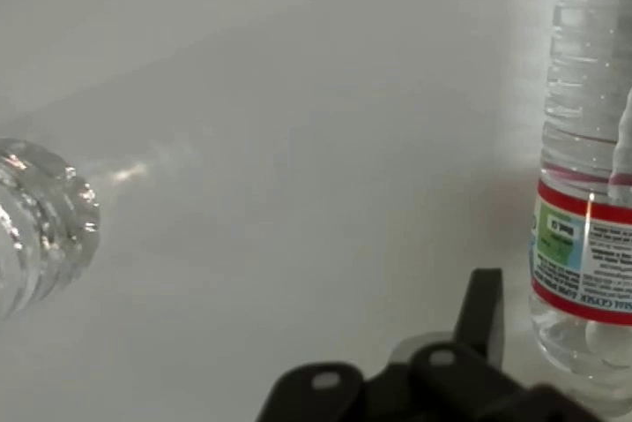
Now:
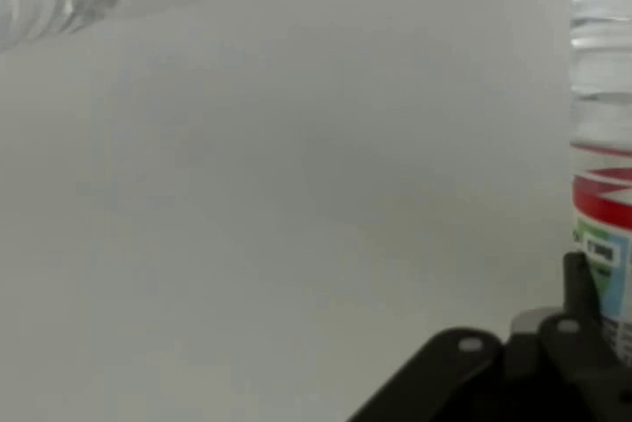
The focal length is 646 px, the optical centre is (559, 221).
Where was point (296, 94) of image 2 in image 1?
[270, 313]
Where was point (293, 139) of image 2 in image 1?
[269, 354]
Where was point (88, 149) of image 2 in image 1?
[62, 397]
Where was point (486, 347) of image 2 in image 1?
on the gripper
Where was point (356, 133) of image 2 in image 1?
[331, 340]
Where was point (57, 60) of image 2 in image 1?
[30, 318]
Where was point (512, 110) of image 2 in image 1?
hidden
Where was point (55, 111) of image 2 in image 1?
[27, 367]
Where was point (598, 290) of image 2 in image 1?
on the gripper
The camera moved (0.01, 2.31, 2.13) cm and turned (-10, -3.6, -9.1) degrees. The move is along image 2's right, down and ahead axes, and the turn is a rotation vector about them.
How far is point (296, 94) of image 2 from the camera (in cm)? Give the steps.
In image 1: (270, 313)
Lens distortion: small
Corrected for the turn = (270, 313) rotated by (10, 3.6, 9.1) degrees = (317, 157)
Parallax in y = 157 − 94 = 63 px
Pixels from centre = 157 − 221 = -64 px
Depth = (focal length × move down − pixels from centre × move ahead) ÷ parallax = (646 × 2.31 − (-64) × 2.13) ÷ 63 = (1492.26 − (-136.32)) ÷ 63 = 1628.58 ÷ 63 = 25.9 cm
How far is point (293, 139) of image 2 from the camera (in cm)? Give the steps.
In image 1: (269, 354)
Lens distortion: small
Corrected for the turn = (269, 354) rotated by (10, 3.6, 9.1) degrees = (312, 196)
Parallax in y = 196 − 139 = 57 px
Pixels from centre = 196 − 221 = -25 px
Depth = (focal length × move down − pixels from centre × move ahead) ÷ parallax = (646 × 2.31 − (-25) × 2.13) ÷ 57 = (1492.26 − (-53.25)) ÷ 57 = 1545.51 ÷ 57 = 27.1 cm
